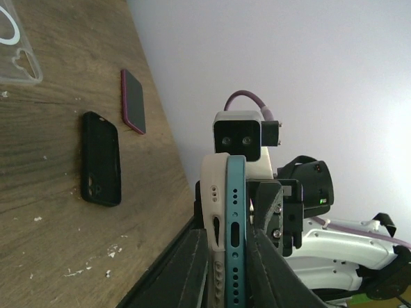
Query: Camera view: the black case at pixel (102, 159) left or right of the gripper?
Result: Left.
Query: How far in the gripper's pointing direction does the cream phone case at pixel (214, 220) lie beyond the fingertips, in mm? Roughly is fine. Write numbers in words.
Result: Eight millimetres.
Query: What's the along-axis gap between the gripper tips and the black case at pixel (102, 159), in mm? Roughly is fine. Write numbers in words.
Result: Three hundred seventeen millimetres.
Query: pointing at the cream phone case at pixel (214, 220): required horizontal and vertical move
Use mm. Roughly is fine. Write numbers in words.
Result: Left: five millimetres and up: five millimetres.
